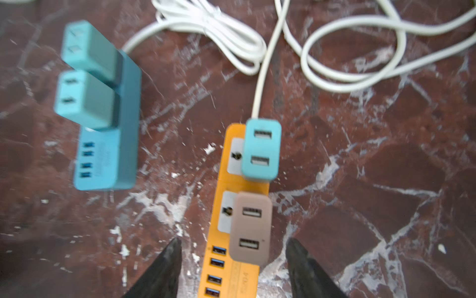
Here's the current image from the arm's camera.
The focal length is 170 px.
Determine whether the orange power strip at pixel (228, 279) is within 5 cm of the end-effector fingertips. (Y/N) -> N
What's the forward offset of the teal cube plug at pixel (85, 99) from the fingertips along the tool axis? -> 8.8 cm
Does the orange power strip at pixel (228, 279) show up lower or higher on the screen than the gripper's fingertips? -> lower
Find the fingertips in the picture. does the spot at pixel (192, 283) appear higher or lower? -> lower
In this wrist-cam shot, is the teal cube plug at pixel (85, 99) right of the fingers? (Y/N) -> N
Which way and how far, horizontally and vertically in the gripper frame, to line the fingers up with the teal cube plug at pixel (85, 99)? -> 13.2 cm to the left, 5.9 cm up
